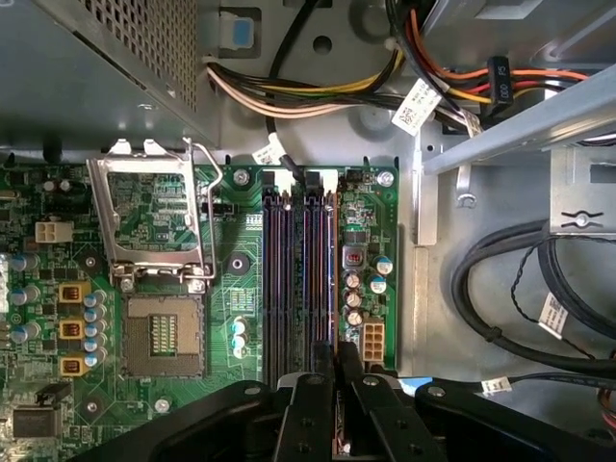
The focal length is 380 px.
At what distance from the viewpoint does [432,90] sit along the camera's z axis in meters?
0.159

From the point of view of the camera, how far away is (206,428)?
0.291 ft

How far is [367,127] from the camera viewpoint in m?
0.200

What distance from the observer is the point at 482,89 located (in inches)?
6.64

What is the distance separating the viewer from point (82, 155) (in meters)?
0.198

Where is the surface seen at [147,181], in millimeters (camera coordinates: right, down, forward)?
(-80, -27, 189)

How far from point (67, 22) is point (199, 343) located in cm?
15.2

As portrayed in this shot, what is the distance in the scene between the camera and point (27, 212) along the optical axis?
189 millimetres

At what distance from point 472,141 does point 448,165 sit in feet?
0.096

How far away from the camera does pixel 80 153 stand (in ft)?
0.648

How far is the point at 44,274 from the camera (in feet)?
0.624

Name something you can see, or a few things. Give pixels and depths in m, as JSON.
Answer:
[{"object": "motherboard", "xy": [154, 279], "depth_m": 0.189}, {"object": "processor socket", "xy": [166, 333], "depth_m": 0.192}]

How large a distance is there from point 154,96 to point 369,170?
10.8 cm

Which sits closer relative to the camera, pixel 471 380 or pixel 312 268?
pixel 312 268

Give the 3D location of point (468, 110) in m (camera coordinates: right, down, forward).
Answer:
(0.073, -0.058, 0.174)

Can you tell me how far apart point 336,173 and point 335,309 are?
64 millimetres

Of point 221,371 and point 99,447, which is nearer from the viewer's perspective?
point 99,447

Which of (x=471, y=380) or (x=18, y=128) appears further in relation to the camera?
(x=471, y=380)
